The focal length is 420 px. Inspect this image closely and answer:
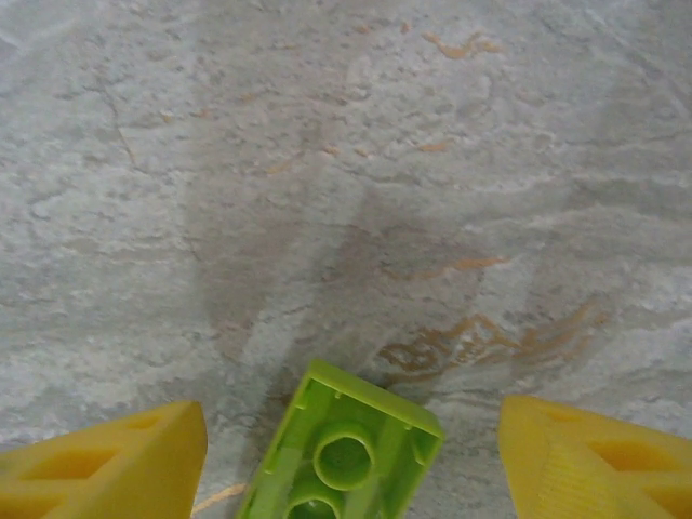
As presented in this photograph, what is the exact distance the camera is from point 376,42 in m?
0.09

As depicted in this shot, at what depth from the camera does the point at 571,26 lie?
0.09m

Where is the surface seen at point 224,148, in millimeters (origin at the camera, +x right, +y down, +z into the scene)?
(-28, -25, 94)

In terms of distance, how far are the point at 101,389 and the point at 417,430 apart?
76mm

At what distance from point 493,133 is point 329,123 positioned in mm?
36

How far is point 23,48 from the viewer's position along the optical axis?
93mm

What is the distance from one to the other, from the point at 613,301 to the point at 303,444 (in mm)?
77

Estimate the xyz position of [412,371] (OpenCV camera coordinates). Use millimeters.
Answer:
(15, 26, 99)

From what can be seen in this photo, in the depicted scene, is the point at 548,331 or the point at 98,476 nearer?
the point at 98,476

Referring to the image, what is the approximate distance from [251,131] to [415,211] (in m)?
0.04

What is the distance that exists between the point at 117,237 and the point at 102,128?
2.5cm

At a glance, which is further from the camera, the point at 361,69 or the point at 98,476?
the point at 361,69

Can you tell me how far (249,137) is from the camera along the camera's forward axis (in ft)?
0.31

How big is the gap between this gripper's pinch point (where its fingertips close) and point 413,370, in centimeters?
1.8

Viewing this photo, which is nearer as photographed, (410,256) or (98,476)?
(98,476)

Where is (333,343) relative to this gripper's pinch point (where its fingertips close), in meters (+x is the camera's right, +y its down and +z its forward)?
(-0.004, -0.016, 0.006)

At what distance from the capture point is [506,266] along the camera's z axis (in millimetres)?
96

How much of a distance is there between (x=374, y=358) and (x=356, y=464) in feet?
0.08

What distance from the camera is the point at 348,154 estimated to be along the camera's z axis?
0.09 meters

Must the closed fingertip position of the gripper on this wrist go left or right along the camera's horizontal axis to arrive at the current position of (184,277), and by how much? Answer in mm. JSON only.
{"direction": "left", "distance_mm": 39}

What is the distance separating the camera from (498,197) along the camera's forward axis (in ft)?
0.31

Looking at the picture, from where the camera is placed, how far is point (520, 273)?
3.78 inches

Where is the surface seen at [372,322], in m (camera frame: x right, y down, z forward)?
(0.006, 0.015, 0.098)

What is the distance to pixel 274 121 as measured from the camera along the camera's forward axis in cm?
9.4
